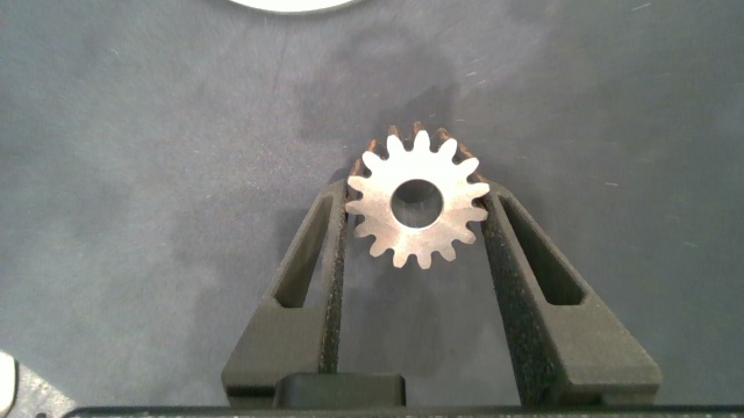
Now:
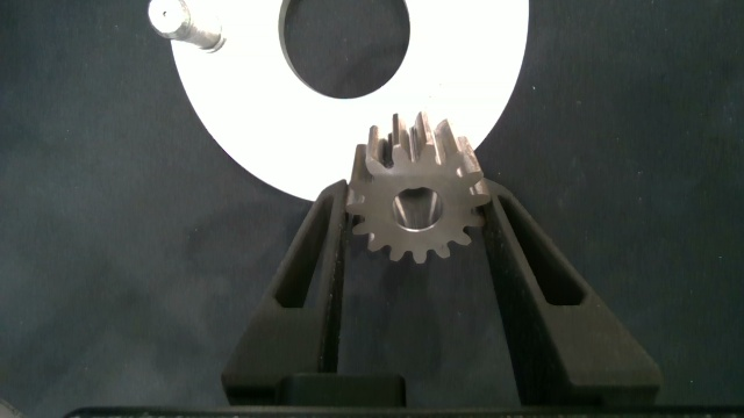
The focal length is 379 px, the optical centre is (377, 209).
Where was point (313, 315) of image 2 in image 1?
on the gripper
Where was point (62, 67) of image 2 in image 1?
out of view
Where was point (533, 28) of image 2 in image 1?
out of view
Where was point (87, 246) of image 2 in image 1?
out of view
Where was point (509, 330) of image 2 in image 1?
on the gripper
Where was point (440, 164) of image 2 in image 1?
moved
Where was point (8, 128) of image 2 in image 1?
out of view
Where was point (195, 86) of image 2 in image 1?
out of view
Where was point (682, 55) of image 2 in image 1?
out of view
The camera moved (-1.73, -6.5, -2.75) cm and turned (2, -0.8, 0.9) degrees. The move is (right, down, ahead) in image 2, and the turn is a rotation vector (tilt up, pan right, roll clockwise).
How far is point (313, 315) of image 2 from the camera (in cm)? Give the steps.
Same point in image 1: it moves with the camera, so can't triangulate
Depth: about 7.4 cm
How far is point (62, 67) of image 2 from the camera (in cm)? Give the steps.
Same point in image 1: out of view, so can't triangulate
Depth: about 16.5 cm
